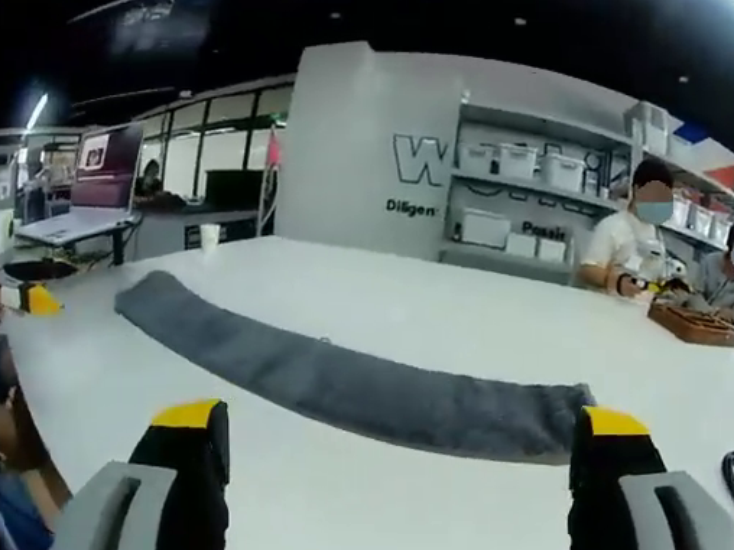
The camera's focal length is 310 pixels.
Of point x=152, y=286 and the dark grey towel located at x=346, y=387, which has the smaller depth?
the dark grey towel located at x=346, y=387
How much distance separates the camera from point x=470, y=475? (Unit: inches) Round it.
8 inches
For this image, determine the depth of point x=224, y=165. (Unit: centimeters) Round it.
385 centimeters
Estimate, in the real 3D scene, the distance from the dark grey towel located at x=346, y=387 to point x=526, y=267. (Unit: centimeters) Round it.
260 centimeters
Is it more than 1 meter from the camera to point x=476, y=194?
yes
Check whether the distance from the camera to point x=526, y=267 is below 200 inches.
yes
